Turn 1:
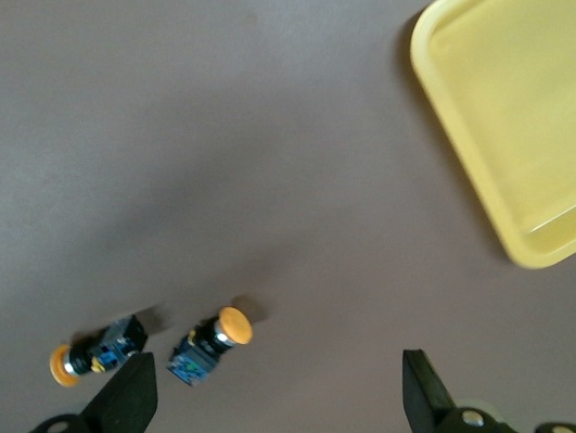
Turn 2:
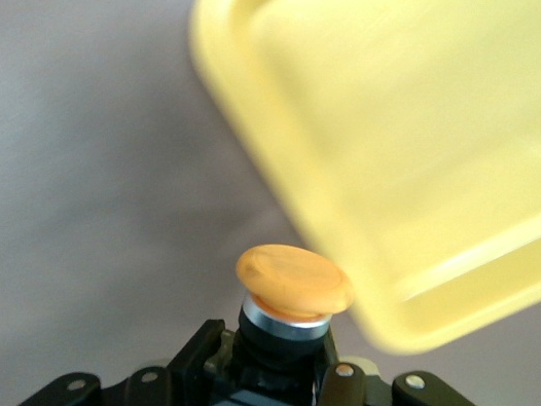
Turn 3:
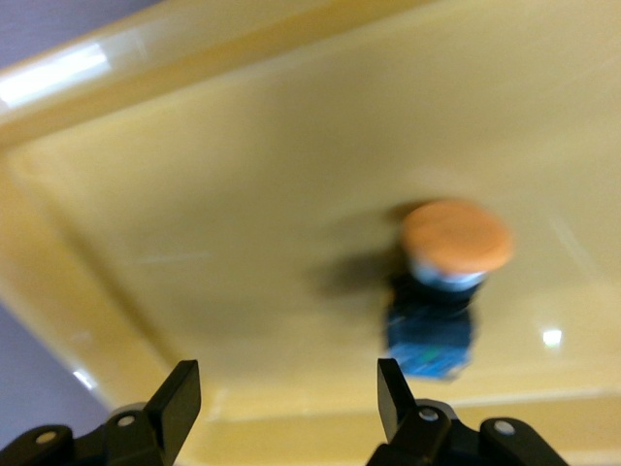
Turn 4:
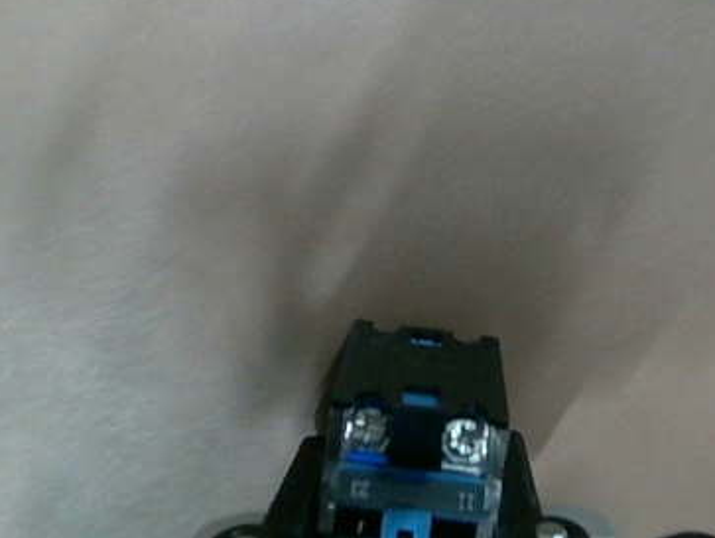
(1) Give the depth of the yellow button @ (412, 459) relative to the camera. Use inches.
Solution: 5.0 in
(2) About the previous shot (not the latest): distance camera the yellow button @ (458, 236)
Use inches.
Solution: 5.5 in
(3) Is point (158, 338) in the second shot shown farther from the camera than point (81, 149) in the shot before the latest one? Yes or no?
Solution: yes
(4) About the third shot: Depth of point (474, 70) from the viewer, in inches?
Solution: 5.0 in
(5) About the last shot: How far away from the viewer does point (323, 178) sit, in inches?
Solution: 5.9 in
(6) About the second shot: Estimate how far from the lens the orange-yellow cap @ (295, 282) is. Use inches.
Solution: 4.9 in
